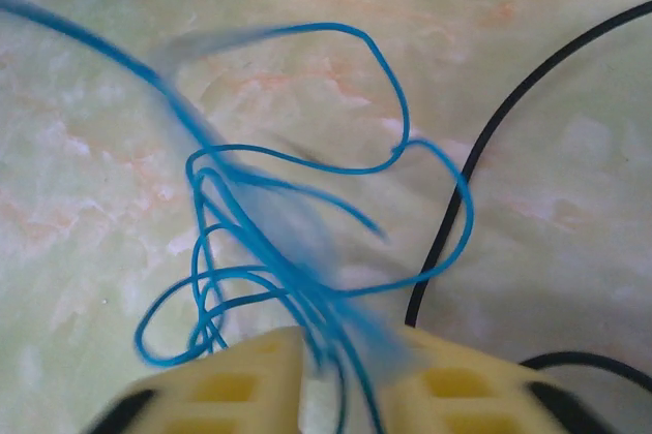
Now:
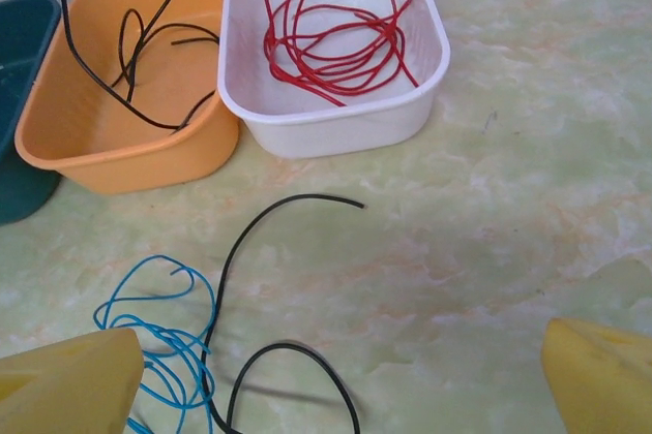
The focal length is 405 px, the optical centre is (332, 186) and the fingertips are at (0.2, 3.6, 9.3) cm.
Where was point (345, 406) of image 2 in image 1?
out of view
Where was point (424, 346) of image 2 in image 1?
out of view
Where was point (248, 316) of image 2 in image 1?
[520, 260]
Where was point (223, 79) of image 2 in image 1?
out of view
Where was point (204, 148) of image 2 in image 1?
out of view
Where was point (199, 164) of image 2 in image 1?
out of view
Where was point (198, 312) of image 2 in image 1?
[406, 212]
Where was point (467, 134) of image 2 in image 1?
out of view
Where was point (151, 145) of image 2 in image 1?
out of view
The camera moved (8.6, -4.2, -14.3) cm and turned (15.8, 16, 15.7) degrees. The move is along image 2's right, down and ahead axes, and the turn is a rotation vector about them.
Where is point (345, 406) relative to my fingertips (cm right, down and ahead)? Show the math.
In image 1: out of view, so can't triangulate
Depth by eye: about 22.9 cm
Right of the camera: about 0.7 cm
Down from the camera: about 12.6 cm
From the fingertips = (right, down, depth) - fingertips = (0.7, 12.6, 22.9) - (0.2, 3.6, 9.3) = (0.5, 9.0, 13.6) cm
Between the fingers? no
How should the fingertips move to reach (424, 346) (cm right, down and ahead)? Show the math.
In image 1: out of view, so can't triangulate
Depth by eye: about 23.8 cm
Right of the camera = (x - centre x) * depth / focal length = (424 - 332) * 23.8 / 405 = 5.4 cm
Down from the camera = (y - centre y) * depth / focal length = (346 - 186) * 23.8 / 405 = 9.4 cm
From the fingertips = (right, down, depth) - fingertips = (5.4, 9.4, 23.8) - (0.2, 3.6, 9.3) = (5.2, 5.8, 14.5) cm
Between the fingers? no
